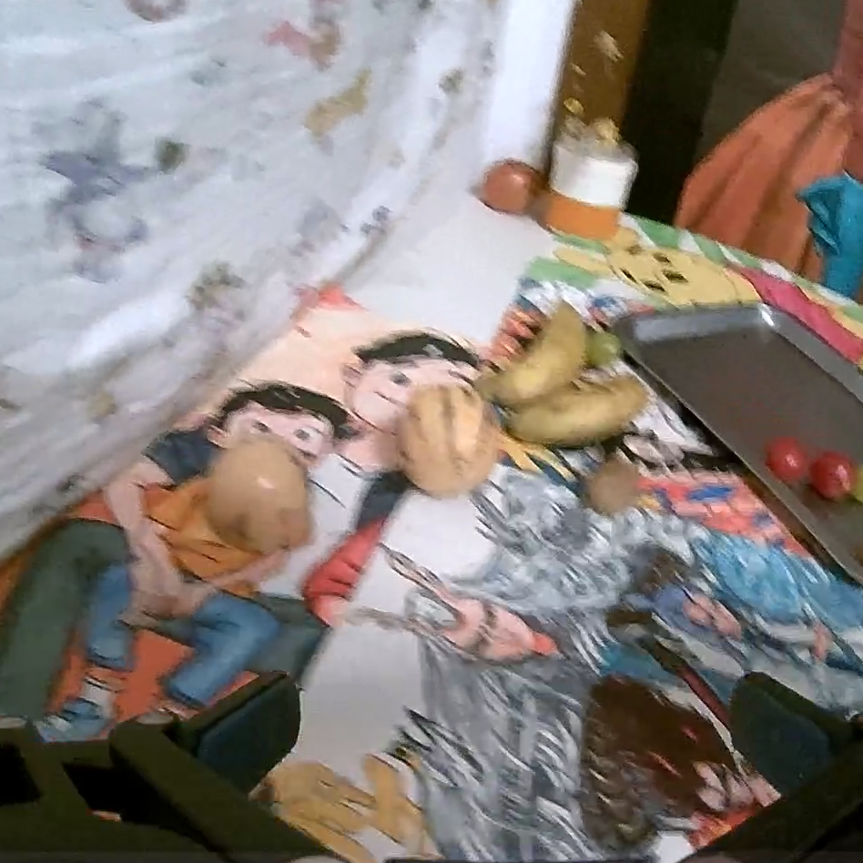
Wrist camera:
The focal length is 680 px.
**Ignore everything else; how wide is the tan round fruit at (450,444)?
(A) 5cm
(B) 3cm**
(A)

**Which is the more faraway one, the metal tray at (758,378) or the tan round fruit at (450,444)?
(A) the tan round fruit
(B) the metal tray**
(B)

